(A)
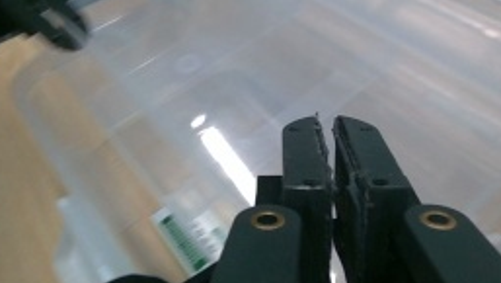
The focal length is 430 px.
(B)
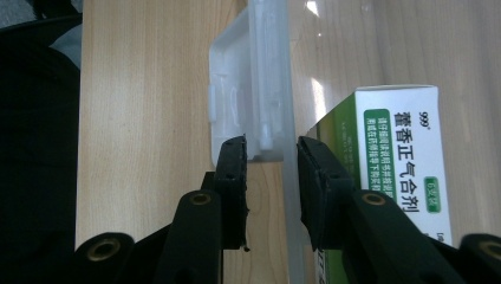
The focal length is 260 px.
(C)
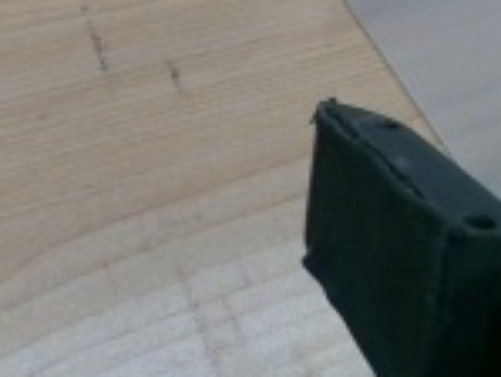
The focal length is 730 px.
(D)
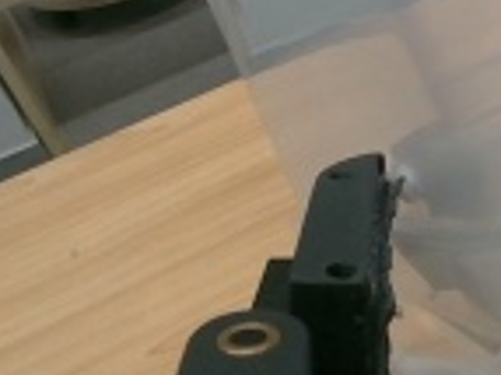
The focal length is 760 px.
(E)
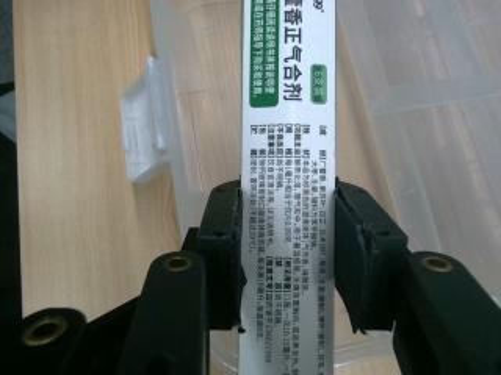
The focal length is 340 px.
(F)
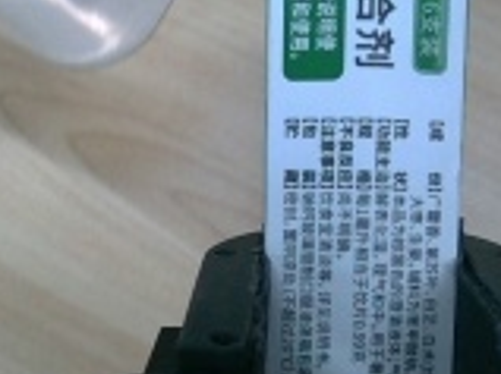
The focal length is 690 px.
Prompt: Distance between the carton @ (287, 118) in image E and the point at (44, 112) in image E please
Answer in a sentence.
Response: The carton @ (287, 118) in image E and the point at (44, 112) in image E sit about 11.5 inches from each other.

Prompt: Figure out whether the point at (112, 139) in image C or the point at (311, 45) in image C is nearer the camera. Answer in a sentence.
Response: From the camera's viewpoint, the closer of the point at (311, 45) in image C and the point at (112, 139) in image C is the point at (112, 139) in image C.

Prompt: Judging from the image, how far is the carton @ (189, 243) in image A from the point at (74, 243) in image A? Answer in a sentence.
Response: The Euclidean distance from the carton @ (189, 243) in image A to the point at (74, 243) in image A measures 3.3 inches.

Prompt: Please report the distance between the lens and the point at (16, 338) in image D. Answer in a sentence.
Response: The estimated depth of the point at (16, 338) in image D from the camera is 15.6 inches.

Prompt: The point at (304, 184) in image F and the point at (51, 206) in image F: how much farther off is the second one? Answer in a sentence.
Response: From the viewpoint, the point at (51, 206) in image F is farther than the point at (304, 184) in image F by approximately 5.2 inches.

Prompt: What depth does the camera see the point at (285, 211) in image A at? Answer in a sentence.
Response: In camera coordinates, the point at (285, 211) in image A has a depth of 2.9 inches.

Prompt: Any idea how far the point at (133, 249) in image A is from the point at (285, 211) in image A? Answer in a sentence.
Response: The point at (133, 249) in image A and the point at (285, 211) in image A are 11.0 inches apart.

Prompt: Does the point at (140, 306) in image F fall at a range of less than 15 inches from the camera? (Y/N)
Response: Y

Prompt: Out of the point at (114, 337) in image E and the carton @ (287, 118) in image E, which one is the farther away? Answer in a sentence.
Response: Between the point at (114, 337) in image E and the carton @ (287, 118) in image E, the greater distance from the camera belongs to the carton @ (287, 118) in image E.

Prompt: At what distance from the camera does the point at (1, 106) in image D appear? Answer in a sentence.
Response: The point at (1, 106) in image D has a depth from the camera of 58.4 inches.

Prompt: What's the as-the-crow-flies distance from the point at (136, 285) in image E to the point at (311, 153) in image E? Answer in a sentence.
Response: The point at (136, 285) in image E and the point at (311, 153) in image E are 8.8 inches apart.

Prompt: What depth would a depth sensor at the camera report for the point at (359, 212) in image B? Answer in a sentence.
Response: Measured from the camera, the point at (359, 212) in image B is 2.5 inches away.

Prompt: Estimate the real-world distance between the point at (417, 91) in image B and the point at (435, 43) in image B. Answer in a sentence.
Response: The straight-line distance between the point at (417, 91) in image B and the point at (435, 43) in image B is 5.3 inches.

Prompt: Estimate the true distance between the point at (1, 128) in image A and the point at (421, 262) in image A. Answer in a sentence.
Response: Measured point to point, the point at (1, 128) in image A and the point at (421, 262) in image A are 18.1 inches apart.

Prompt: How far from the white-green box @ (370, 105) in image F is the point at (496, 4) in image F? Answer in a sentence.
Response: The distance from the point at (496, 4) in image F to the white-green box @ (370, 105) in image F is 6.3 inches.

